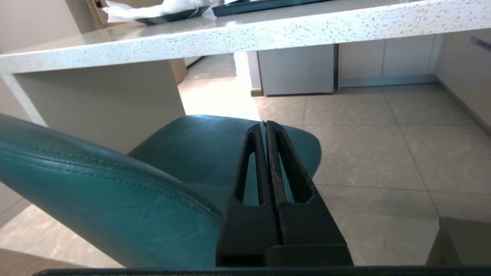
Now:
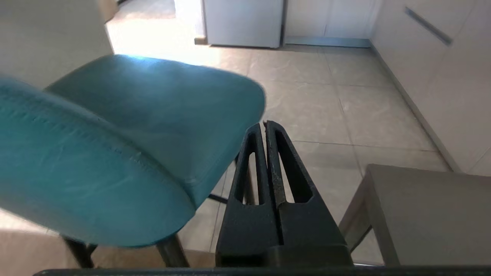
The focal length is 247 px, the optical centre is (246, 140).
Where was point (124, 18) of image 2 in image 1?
[192, 79]
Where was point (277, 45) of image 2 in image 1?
[331, 90]
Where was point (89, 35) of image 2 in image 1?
[166, 99]
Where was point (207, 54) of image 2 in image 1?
[263, 104]
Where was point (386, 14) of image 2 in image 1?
[451, 48]
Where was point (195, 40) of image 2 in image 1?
[252, 92]
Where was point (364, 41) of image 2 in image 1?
[429, 77]
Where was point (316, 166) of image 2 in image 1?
[385, 215]
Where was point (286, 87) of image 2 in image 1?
[344, 131]
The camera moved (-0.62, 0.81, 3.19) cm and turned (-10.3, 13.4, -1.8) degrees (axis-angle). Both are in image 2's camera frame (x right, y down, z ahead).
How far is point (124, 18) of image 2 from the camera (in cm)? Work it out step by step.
Match in image 1: (192, 79)
Lens distortion: small
Corrected for the turn = (192, 79) rotated by (10.3, -13.4, 1.8) degrees = (124, 18)
Parallax in x = 124 - 124 = 0 px, too small to triangulate
Depth ~ 265.0 cm
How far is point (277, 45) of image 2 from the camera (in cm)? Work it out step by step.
Match in image 1: (331, 90)
Lens distortion: small
Corrected for the turn = (331, 90) rotated by (10.3, -13.4, 1.8) degrees = (275, 47)
Parallax in x = 275 - 277 = -2 px, too small to triangulate
Depth ~ 203.9 cm
